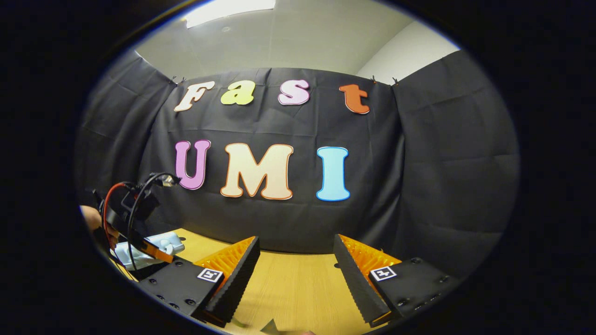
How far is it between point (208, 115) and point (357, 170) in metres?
0.95

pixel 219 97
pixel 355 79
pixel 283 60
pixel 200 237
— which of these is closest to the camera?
pixel 200 237

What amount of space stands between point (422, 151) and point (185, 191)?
4.577ft

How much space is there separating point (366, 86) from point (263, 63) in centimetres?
188.0

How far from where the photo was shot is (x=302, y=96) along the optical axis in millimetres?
805

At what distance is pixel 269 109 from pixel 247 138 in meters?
0.24

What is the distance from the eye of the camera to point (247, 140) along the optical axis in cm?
72.6

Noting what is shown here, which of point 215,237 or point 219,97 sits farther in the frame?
point 219,97

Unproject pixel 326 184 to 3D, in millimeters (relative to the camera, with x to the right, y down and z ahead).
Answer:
(141, 76, 722)

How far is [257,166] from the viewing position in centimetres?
71.0

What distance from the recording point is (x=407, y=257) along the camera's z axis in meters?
0.56

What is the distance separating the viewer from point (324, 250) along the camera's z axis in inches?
27.03

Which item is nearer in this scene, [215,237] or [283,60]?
[215,237]

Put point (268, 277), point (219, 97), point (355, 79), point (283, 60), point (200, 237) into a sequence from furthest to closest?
point (283, 60)
point (355, 79)
point (219, 97)
point (200, 237)
point (268, 277)

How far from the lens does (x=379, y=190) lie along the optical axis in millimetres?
763

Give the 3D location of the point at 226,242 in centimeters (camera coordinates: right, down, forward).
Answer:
(-40.4, 45.6, 67.9)

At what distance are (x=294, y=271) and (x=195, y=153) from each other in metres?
0.85

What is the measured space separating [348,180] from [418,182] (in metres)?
0.45

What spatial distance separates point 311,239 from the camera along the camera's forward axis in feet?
2.24

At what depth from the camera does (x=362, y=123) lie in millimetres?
801

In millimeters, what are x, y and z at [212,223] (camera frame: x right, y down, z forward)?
(-459, 319, 662)

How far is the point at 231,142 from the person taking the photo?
715 mm

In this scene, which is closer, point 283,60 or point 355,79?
point 355,79
